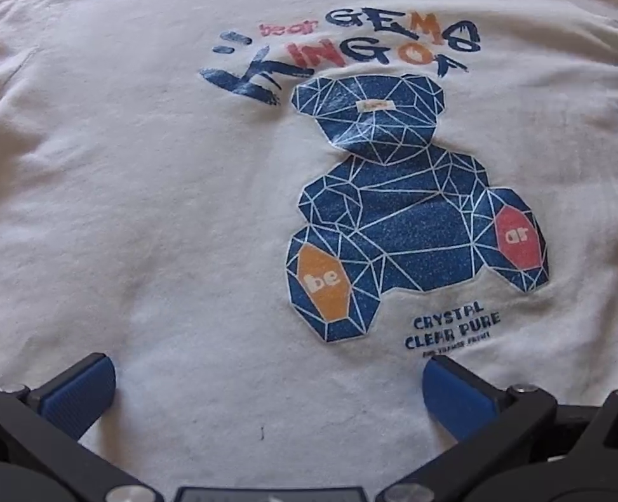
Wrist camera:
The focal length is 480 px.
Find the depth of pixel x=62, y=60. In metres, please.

roughly 0.213 metres

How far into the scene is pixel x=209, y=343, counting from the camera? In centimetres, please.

roughly 15.2 centimetres

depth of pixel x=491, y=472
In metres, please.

roughly 0.071 metres

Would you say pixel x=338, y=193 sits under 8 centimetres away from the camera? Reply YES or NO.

NO

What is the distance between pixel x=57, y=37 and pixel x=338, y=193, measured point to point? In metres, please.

roughly 0.188 metres

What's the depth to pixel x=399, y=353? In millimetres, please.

roughly 154 millimetres

